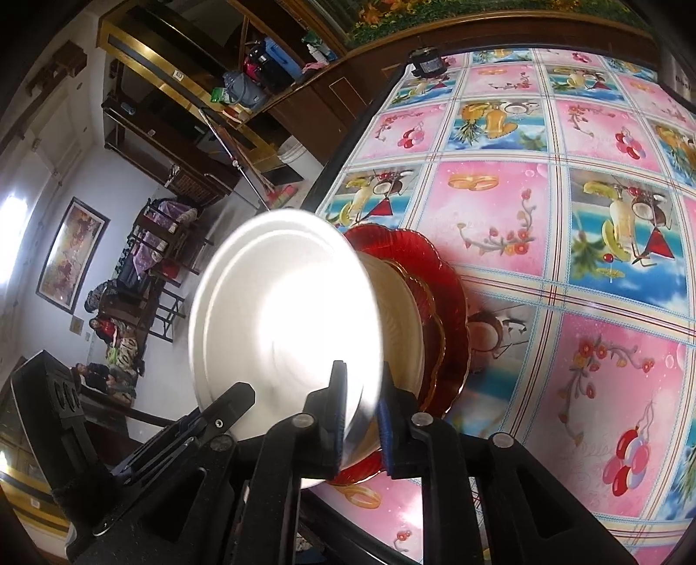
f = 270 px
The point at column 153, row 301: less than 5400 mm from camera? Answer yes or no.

yes

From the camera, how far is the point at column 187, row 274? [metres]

2.890 m

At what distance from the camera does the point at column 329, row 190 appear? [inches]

14.3 in

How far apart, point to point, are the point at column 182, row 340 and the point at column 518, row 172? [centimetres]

286.4 cm

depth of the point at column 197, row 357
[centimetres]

16.6 cm

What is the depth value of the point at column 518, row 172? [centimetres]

20.5 cm

